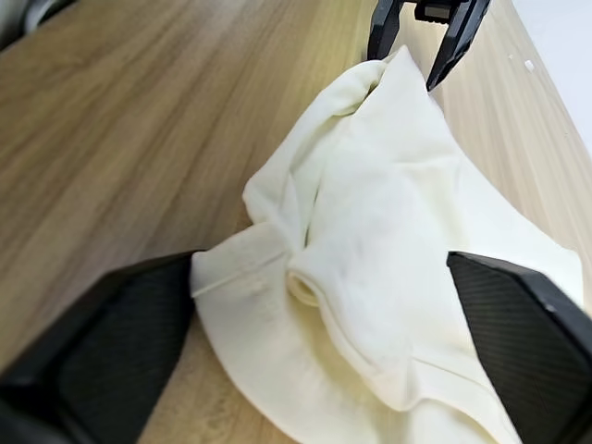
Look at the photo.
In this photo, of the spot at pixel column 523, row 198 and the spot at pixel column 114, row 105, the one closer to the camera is the spot at pixel column 114, row 105.
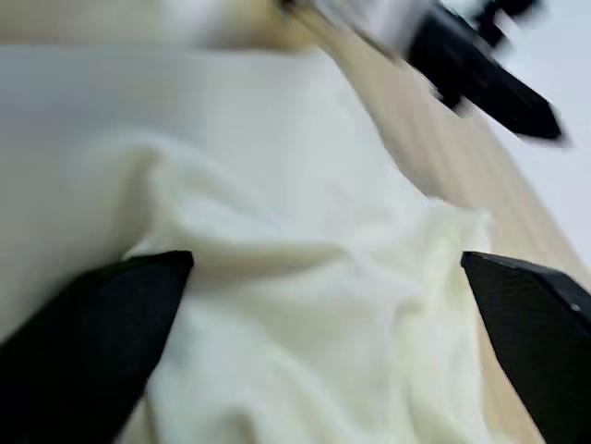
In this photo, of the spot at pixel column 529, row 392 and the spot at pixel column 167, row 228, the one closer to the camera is the spot at pixel column 529, row 392.
